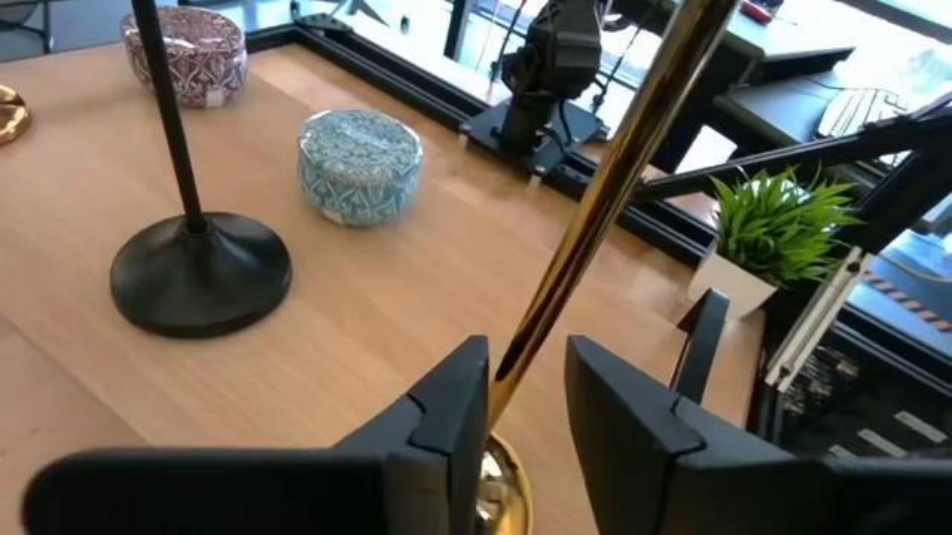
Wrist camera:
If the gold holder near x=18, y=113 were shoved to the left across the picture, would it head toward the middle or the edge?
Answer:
the edge
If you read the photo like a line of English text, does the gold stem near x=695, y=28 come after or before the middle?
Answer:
after
